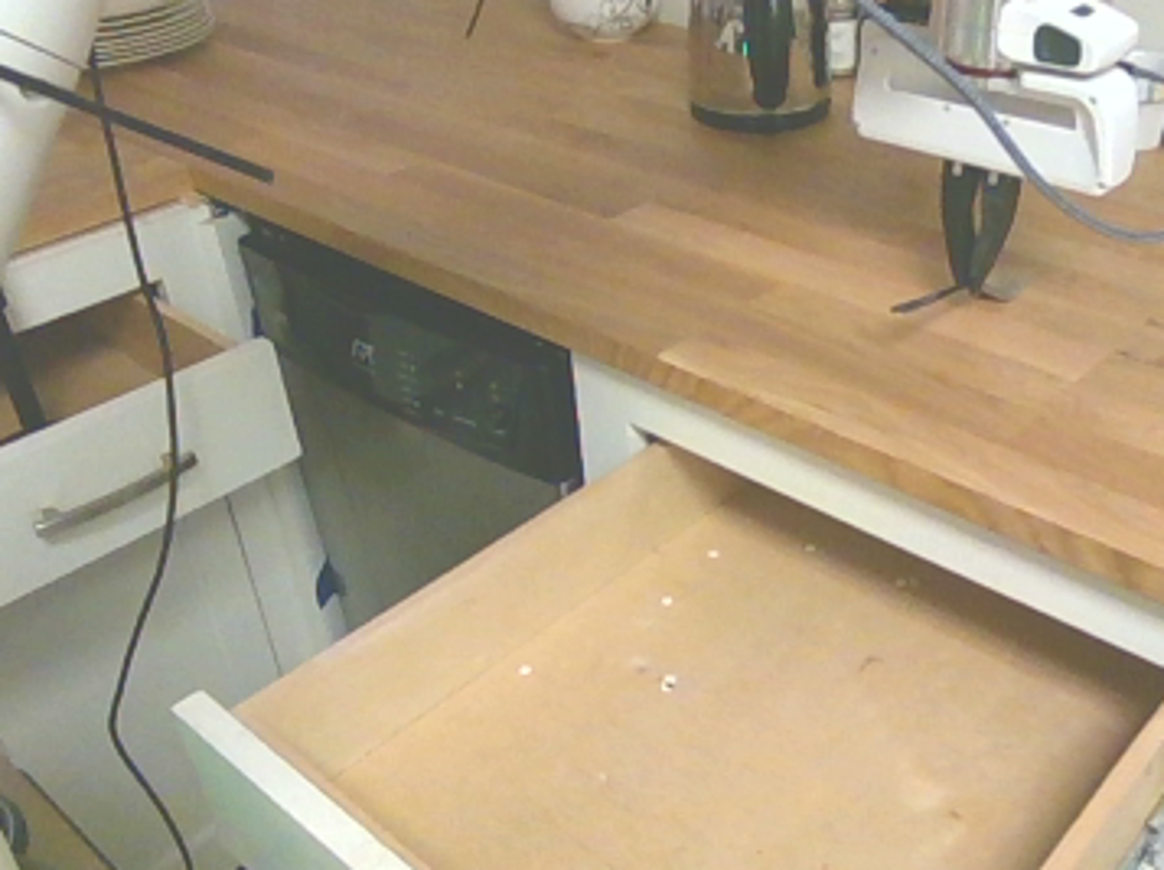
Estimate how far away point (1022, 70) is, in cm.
79.2
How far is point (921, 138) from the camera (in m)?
0.868
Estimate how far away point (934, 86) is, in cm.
84.9
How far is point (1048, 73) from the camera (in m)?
0.780
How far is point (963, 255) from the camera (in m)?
0.894
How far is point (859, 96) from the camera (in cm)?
88.7
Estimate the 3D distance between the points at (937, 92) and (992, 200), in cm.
8.1
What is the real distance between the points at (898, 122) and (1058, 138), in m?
0.120
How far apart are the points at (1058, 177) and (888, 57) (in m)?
0.144
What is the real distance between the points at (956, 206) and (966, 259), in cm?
3.8
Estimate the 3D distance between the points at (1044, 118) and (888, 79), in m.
0.119
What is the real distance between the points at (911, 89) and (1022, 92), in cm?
8.4
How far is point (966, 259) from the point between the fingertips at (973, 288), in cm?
2.8
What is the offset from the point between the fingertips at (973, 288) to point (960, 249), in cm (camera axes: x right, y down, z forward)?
-1.3, -2.5, -2.0
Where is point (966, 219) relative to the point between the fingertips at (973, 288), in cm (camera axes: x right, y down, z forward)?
-1.0, -4.4, -3.3
